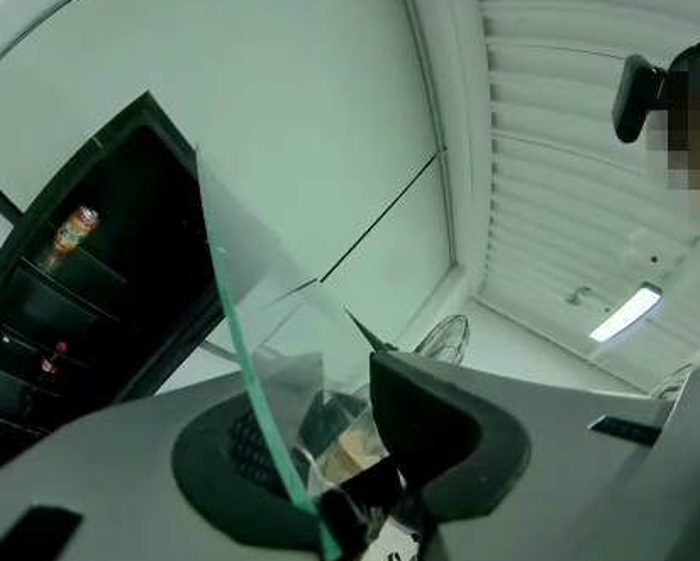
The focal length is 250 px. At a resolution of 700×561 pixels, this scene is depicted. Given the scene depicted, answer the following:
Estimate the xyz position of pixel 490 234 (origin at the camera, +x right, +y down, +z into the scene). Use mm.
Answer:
(1621, -483, 2703)

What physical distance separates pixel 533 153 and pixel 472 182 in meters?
0.558

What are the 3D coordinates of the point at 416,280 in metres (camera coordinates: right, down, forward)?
(0.658, 0.009, 2.526)

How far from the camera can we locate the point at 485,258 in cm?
307.7

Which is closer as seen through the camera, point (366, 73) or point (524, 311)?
point (366, 73)

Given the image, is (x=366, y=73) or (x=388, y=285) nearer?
(x=366, y=73)

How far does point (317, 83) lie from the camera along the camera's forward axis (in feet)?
2.979

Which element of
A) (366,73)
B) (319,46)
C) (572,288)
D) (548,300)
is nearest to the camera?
(319,46)

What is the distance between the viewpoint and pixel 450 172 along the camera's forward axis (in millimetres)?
1979

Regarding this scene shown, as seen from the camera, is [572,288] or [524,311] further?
[524,311]

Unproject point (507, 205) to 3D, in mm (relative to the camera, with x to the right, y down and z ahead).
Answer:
(1555, -682, 2209)

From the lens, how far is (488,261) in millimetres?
3116

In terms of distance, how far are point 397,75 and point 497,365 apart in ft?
11.530

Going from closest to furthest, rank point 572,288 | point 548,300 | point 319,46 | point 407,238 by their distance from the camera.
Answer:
point 319,46
point 407,238
point 572,288
point 548,300

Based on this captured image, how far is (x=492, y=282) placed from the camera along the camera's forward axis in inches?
133.39

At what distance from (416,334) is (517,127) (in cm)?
227.2

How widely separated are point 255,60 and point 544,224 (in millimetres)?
2596

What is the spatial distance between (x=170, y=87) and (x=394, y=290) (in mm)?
2090

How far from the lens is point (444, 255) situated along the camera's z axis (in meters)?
2.821

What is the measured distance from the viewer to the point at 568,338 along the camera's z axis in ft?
9.439

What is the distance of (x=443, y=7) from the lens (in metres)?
0.891

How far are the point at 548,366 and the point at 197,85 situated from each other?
4.389m

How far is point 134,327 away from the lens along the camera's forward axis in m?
0.482
